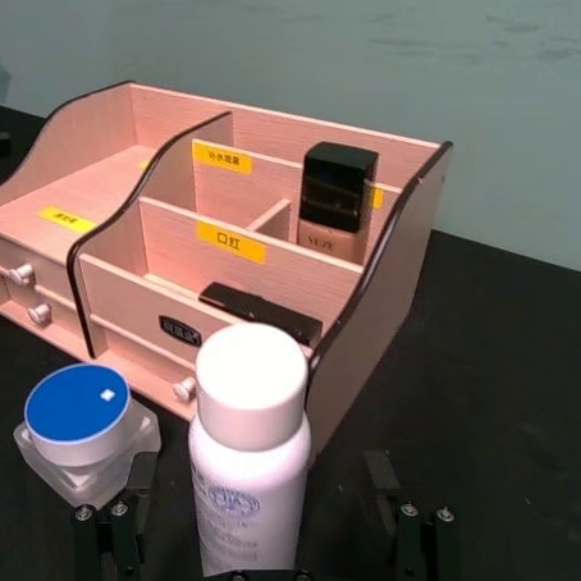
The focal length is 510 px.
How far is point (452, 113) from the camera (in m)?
0.448
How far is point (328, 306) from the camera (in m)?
0.286
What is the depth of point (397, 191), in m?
0.291
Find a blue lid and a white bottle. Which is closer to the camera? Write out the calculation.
Blue lid: at (79, 401), depth ≈ 25.9 cm
White bottle: at (250, 437), depth ≈ 15.4 cm
Depths: 15.4 < 25.9
Answer: white bottle
